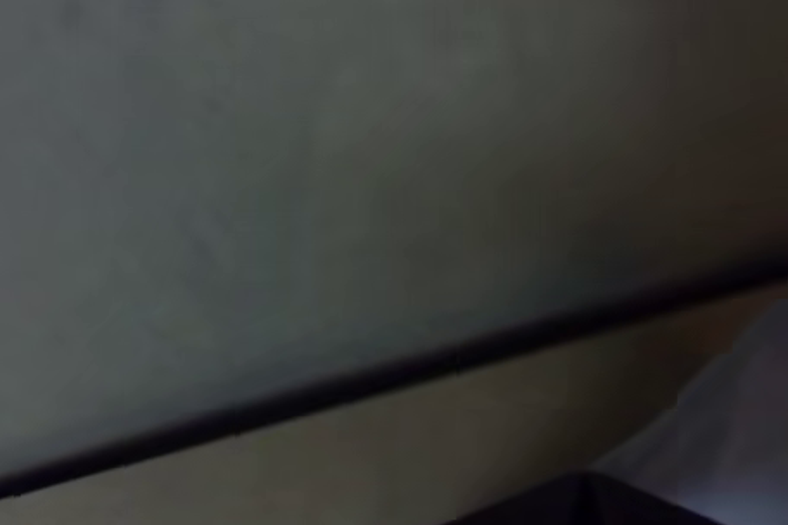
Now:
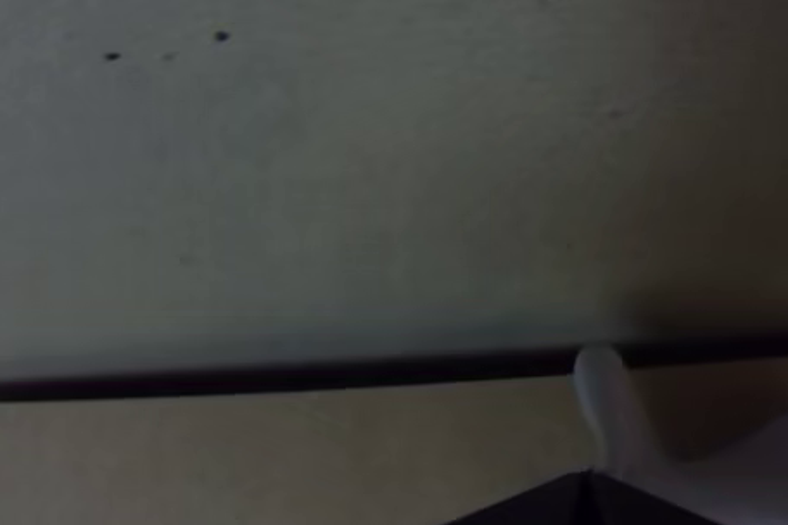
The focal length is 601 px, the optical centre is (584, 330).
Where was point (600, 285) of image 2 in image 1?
[346, 297]
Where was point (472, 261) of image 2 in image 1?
[195, 305]
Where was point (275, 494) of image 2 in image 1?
out of view
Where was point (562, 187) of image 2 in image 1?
[219, 203]
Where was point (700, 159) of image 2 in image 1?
[350, 119]
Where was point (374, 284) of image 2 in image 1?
[128, 350]
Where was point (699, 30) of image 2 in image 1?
out of view
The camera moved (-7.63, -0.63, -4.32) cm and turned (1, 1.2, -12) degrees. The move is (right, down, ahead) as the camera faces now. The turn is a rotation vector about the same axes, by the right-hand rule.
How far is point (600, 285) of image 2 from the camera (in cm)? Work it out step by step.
Same point in image 1: (346, 297)
Lens distortion: too large to triangulate
Estimated depth ≈ 21.0 cm
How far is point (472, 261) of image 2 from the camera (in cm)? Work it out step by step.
Same point in image 1: (195, 305)
Lens distortion: too large to triangulate
Estimated depth ≈ 18.8 cm
